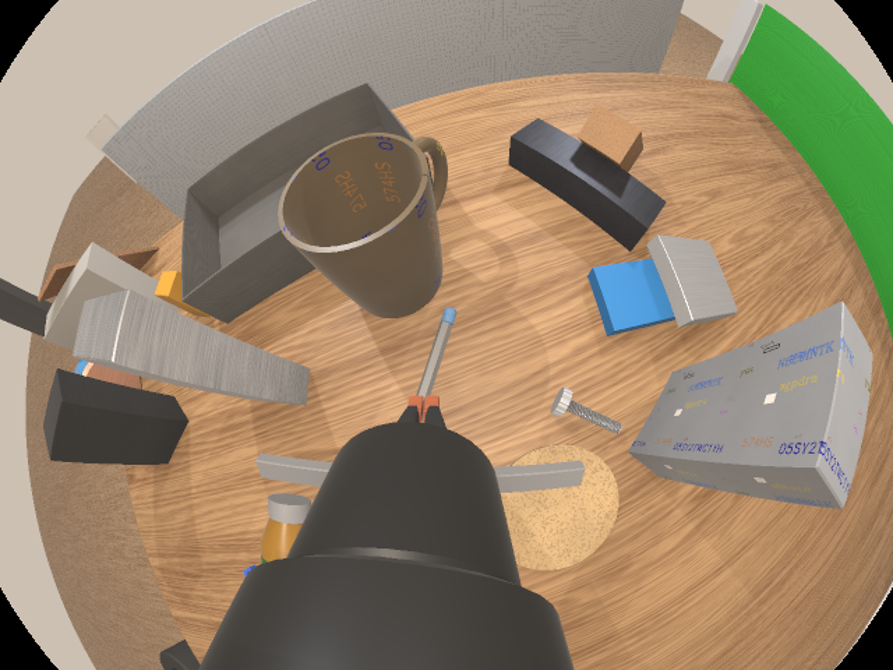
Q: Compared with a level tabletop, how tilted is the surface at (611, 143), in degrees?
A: About 47°
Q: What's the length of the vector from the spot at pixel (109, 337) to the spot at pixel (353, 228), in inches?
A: About 6.9 inches
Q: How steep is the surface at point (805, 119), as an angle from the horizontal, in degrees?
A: About 90°
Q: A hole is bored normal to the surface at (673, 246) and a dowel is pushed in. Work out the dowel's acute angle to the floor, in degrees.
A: About 76°
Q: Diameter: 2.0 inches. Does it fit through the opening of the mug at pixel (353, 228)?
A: Yes
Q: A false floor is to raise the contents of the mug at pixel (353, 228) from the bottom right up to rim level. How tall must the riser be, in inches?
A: About 3.9 inches
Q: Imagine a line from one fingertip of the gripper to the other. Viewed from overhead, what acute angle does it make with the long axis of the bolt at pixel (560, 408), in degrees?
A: About 27°
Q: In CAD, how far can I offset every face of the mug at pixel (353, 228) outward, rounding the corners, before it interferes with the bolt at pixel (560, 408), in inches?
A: About 4.2 inches
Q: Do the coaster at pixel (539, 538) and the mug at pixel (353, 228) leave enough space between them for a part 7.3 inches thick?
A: No
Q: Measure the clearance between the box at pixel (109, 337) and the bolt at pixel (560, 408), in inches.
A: About 6.7 inches
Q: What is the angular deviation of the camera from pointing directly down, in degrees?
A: About 17°
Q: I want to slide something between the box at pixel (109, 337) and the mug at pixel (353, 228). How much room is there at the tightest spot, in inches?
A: About 2.2 inches
